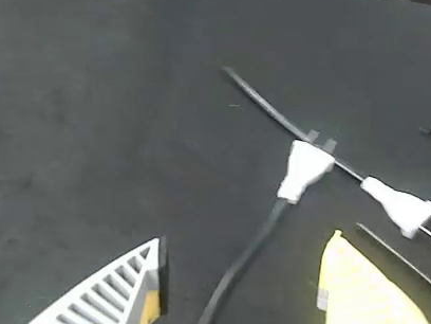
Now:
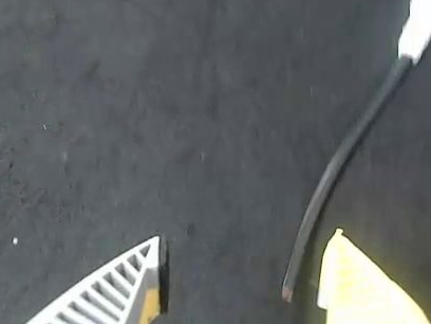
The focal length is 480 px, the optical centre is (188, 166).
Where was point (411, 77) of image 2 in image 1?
[286, 216]
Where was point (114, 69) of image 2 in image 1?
[48, 183]
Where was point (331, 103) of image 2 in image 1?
[225, 230]
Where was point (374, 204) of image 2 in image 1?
[253, 319]
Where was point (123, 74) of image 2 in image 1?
[55, 188]
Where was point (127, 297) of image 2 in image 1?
on the gripper
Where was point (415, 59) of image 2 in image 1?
[294, 201]
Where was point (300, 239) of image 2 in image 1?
out of view
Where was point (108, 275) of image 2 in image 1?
on the gripper
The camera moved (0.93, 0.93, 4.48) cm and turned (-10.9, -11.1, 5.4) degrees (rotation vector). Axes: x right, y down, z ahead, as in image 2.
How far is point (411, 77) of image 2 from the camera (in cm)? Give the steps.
Same point in image 1: (286, 216)
Lens distortion: small
Without the rotation = (286, 216) rotated by (10.9, 11.1, -5.4) degrees = (389, 110)
Parallax in y = 110 - 77 = 33 px
Pixels from centre = 110 - 166 = -56 px
Depth = (focal length × move down - pixels from centre × move ahead) / parallax = (480 × 0.93 - (-56) × 4.48) / 33 = (446.4 - (-250.88)) / 33 = 697.28 / 33 = 21.1 cm
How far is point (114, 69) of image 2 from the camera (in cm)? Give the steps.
Same point in image 1: (48, 183)
Lens distortion: small
Without the rotation = (48, 183) rotated by (10.9, 11.1, -5.4) degrees = (142, 100)
Parallax in y = 100 - 69 = 31 px
Pixels from centre = 100 - 166 = -66 px
Depth = (focal length × move down - pixels from centre × move ahead) / parallax = (480 × 0.93 - (-66) × 4.48) / 31 = (446.4 - (-295.68)) / 31 = 742.08 / 31 = 23.9 cm
